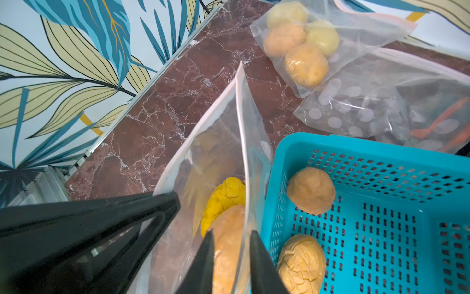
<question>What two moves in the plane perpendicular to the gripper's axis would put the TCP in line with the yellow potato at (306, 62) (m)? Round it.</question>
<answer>0.14 m right / 0.08 m up</answer>
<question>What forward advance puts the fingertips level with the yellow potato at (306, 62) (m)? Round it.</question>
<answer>0.29 m</answer>
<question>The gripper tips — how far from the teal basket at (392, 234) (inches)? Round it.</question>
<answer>12 in</answer>
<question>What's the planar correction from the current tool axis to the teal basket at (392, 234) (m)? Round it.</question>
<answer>0.25 m right / 0.14 m down</answer>
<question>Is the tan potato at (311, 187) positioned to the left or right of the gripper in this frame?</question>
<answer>right</answer>
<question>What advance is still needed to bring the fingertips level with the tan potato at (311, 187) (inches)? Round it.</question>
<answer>4 in</answer>
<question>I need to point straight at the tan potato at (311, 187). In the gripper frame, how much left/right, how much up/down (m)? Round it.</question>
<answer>0.11 m right / 0.06 m down</answer>
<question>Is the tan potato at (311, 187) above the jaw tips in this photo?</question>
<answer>yes</answer>
